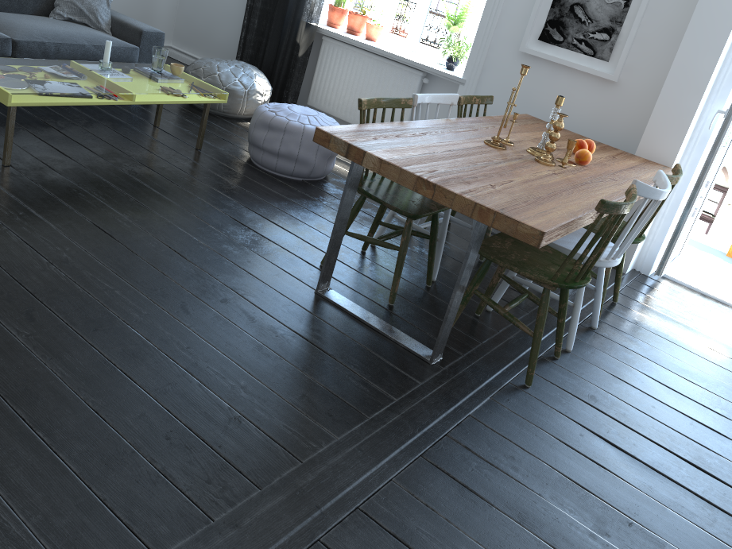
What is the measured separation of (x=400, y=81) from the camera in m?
5.25

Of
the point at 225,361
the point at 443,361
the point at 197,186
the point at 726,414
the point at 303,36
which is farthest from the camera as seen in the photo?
the point at 303,36

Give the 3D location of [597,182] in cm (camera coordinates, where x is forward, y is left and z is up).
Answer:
(323, -107, 43)

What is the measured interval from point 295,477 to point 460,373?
0.96 metres

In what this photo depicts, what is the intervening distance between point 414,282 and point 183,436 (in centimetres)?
164

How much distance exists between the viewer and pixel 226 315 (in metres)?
2.71

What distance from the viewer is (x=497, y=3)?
4653mm

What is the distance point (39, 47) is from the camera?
431 centimetres

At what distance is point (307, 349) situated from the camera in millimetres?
2663

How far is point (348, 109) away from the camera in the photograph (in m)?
5.59

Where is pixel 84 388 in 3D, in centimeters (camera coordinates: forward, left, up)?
(213, 84, -34)

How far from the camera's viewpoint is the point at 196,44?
6379 mm

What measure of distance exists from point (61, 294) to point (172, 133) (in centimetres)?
223

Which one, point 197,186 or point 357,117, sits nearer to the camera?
point 197,186

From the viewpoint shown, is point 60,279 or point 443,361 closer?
point 60,279

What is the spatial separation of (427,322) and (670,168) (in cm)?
196

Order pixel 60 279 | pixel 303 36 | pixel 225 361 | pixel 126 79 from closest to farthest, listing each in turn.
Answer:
pixel 225 361 → pixel 60 279 → pixel 303 36 → pixel 126 79

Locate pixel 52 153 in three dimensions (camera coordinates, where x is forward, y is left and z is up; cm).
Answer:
(366, 167, 64)

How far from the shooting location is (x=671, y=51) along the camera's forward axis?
13.6 feet

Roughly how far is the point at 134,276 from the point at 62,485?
44.0 inches

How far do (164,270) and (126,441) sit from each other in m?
1.02

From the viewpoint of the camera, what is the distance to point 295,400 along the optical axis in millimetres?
2363

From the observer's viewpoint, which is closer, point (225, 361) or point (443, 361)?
point (225, 361)
